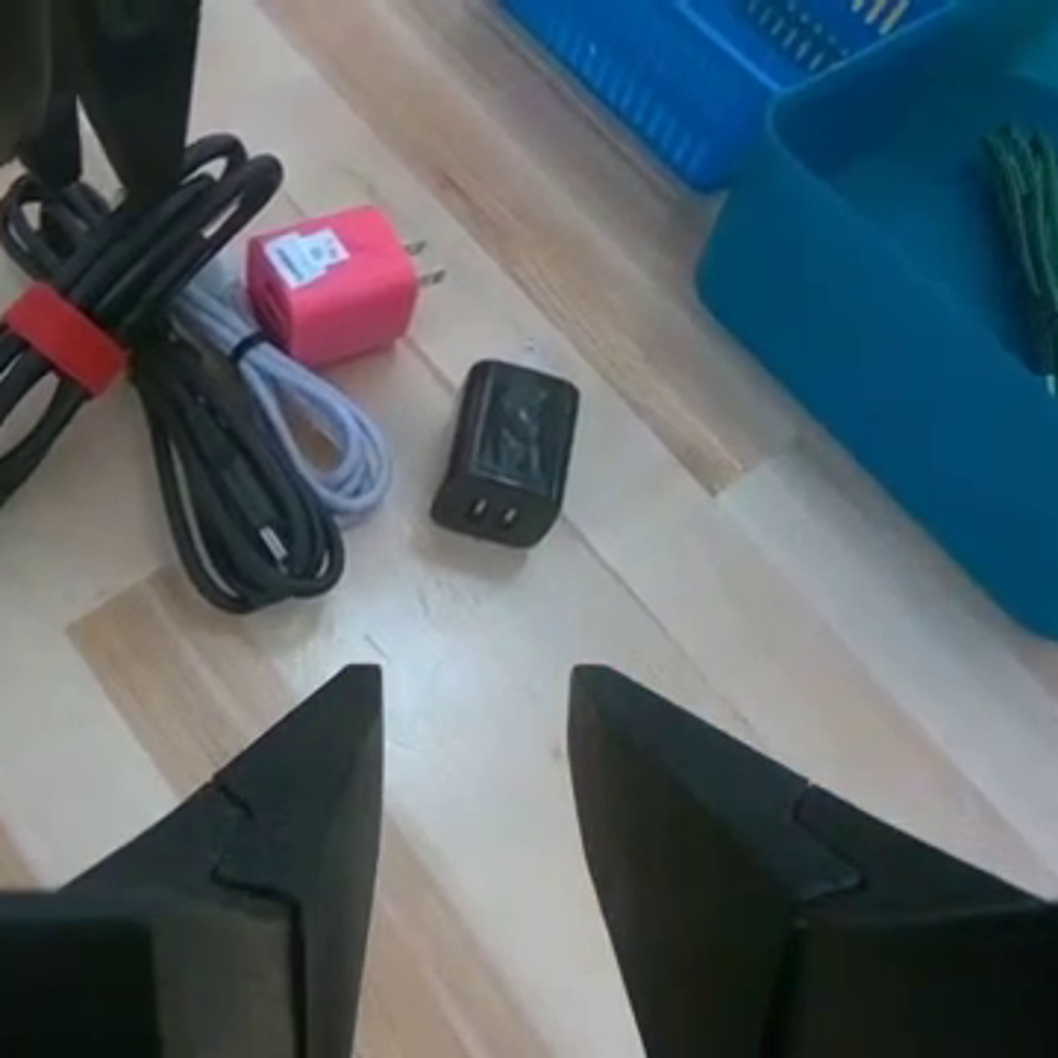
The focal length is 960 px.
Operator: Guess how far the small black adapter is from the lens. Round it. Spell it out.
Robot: twenty-five centimetres
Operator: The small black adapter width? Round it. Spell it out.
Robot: three centimetres
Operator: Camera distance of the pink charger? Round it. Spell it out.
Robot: twenty-six centimetres
